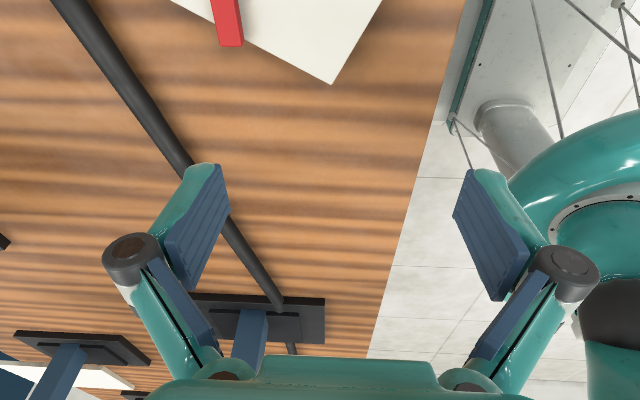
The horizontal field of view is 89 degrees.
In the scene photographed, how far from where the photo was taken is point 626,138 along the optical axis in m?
0.42

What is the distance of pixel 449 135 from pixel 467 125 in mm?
296

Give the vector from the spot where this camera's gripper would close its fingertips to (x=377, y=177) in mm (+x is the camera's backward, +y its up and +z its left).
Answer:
(-257, 23, -61)

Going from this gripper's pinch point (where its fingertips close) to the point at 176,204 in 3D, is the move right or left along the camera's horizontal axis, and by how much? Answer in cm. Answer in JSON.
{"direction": "left", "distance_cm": 5.7}

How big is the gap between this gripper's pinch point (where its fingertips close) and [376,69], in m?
0.20

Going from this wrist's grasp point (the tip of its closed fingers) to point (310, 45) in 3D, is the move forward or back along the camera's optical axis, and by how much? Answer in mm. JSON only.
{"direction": "forward", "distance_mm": 124}

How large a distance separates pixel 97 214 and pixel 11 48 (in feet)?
0.79

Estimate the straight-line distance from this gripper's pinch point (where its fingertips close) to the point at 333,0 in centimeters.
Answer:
17.3

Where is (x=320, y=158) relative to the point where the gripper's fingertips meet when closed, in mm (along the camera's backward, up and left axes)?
(-240, 44, 8)

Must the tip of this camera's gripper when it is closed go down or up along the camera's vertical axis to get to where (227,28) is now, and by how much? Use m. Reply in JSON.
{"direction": "up", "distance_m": 0.124}

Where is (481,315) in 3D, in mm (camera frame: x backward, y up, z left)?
(-2641, -939, -1313)

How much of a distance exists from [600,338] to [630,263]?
0.334 feet

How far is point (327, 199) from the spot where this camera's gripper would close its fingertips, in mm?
290

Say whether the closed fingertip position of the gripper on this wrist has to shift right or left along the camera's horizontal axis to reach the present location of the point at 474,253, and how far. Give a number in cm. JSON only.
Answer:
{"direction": "right", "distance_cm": 4.7}

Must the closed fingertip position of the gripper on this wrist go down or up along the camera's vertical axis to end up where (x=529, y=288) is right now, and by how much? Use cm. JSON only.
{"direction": "down", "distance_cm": 2.7}

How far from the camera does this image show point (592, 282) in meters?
0.08

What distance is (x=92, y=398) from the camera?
3.69 metres

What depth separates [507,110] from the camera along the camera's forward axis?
100.2 cm

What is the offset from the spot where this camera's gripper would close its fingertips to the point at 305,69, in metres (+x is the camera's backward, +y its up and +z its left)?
(-0.139, 0.106, 0.021)

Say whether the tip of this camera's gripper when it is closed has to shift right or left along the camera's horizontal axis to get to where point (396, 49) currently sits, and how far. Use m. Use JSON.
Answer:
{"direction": "right", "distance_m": 0.058}
